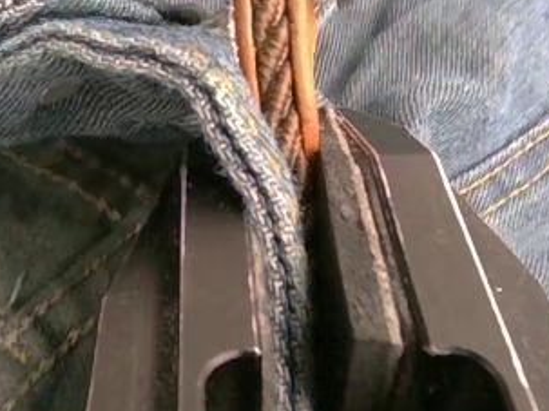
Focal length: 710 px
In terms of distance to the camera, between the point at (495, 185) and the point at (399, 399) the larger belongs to the point at (495, 185).
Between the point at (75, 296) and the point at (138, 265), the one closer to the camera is the point at (138, 265).
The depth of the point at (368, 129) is 8.1 centimeters.
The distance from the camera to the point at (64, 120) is 9.0 centimeters.
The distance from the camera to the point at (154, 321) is 6.2 centimeters.
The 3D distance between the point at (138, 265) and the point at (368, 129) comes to 3.1 centimeters.
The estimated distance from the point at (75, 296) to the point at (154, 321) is 4.9 centimeters.
